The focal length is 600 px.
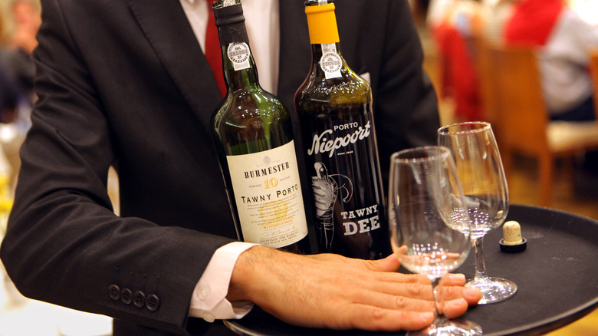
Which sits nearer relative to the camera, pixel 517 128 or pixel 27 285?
pixel 27 285

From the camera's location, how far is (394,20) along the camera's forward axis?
3.41 ft

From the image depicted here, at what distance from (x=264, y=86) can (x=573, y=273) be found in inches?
21.4

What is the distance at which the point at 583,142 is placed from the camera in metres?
2.96

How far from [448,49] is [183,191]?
345 cm

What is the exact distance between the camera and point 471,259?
82cm

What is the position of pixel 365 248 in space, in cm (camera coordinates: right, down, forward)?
(9, 10, 79)

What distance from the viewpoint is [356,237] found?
773mm

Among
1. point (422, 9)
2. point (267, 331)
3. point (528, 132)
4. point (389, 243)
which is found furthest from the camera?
point (422, 9)

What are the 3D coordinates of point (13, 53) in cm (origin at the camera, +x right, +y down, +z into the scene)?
(-217, -87, 459)

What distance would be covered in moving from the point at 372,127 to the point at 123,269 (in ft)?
1.17

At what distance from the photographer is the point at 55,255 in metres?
0.76

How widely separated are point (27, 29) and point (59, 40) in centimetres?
442

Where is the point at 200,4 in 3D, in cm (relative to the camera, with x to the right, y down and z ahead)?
(-16, -26, 96)

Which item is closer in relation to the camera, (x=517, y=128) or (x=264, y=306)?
(x=264, y=306)

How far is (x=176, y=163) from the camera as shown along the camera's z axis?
96 centimetres

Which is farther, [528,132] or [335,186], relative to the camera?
[528,132]

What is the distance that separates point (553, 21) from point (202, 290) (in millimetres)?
3033

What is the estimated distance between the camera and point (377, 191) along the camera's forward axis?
78 centimetres

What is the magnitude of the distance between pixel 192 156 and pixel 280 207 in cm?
28

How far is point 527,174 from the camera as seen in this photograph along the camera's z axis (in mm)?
3910

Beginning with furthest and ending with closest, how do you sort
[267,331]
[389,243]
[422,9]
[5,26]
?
[422,9] → [5,26] → [389,243] → [267,331]

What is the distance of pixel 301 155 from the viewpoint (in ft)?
3.20
